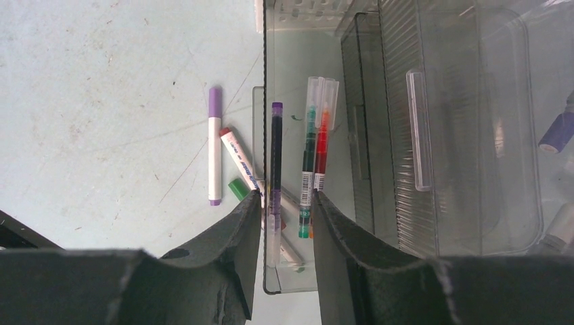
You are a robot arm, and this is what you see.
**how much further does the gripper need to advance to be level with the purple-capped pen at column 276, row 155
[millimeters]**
That'd be 72 millimeters.

